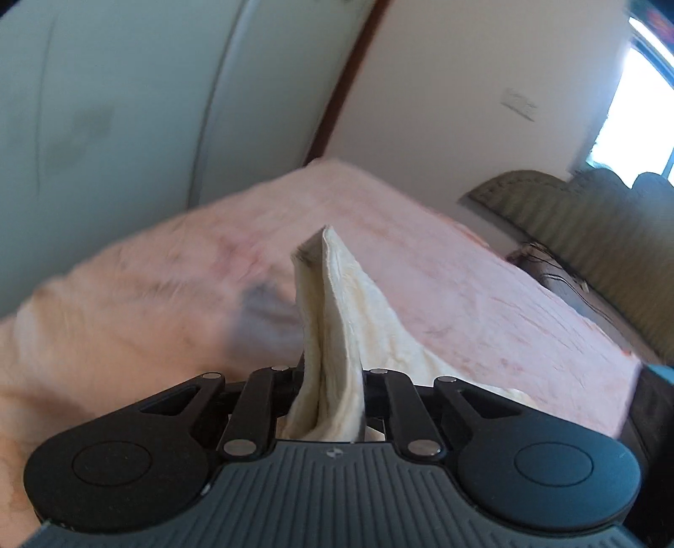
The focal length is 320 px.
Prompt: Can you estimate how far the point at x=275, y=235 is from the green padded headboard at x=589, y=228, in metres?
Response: 1.603 metres

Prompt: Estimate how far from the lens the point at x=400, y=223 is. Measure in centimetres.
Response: 55.6 centimetres

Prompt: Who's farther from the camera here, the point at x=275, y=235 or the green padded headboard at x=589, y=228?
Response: the green padded headboard at x=589, y=228

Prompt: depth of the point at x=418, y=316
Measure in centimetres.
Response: 36.6 centimetres

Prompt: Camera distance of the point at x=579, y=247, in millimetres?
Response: 1252 millimetres

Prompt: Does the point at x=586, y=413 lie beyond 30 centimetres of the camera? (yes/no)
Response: yes

